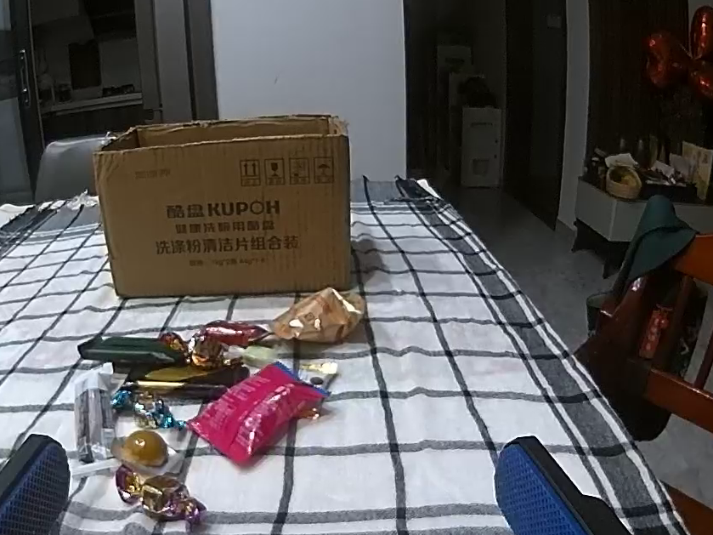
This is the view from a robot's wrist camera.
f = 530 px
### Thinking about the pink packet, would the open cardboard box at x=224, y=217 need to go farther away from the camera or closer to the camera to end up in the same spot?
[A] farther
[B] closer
[B]

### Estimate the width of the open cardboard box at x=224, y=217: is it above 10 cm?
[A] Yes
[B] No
[A]

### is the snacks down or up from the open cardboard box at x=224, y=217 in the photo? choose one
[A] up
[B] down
[B]

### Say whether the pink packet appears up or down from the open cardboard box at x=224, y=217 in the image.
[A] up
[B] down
[B]

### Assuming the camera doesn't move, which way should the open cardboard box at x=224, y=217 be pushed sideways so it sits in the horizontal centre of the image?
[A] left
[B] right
[B]

